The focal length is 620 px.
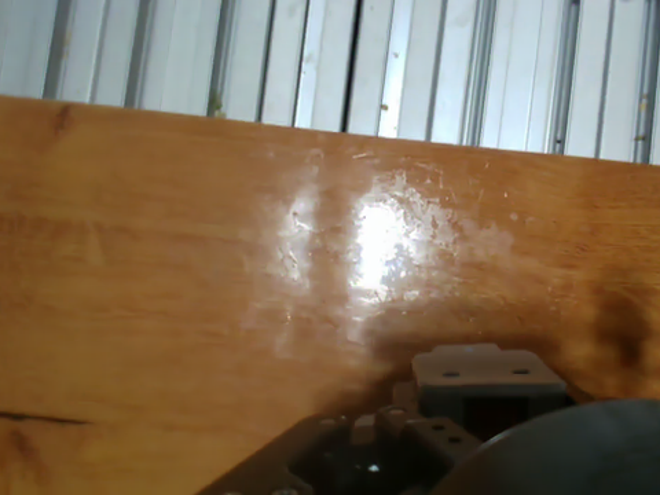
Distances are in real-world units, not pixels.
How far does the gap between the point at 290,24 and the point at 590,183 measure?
0.601ft

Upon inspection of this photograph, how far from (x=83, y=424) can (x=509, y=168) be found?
259 millimetres

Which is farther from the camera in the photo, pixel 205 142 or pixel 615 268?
pixel 205 142

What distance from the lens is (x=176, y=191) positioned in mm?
338

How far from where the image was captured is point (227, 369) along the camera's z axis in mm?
329

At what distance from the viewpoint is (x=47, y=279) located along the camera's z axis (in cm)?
34.0

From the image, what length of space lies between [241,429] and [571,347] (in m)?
0.176

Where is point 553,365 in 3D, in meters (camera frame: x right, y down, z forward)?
(0.116, 0.061, 0.316)

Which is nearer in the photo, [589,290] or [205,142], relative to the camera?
[589,290]

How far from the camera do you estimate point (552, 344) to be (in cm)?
31.6

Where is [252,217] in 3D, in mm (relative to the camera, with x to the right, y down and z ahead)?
(-41, -16, 334)

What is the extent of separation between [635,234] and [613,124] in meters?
0.060

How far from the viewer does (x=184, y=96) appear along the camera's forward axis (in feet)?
1.132

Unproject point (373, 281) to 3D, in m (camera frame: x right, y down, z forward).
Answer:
(0.023, 0.018, 0.326)

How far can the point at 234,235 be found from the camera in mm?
334

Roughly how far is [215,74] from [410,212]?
0.130 meters

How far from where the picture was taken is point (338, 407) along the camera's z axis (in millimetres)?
323

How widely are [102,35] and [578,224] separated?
0.905 ft

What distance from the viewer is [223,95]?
1.129ft

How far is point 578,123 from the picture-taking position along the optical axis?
1.073 ft
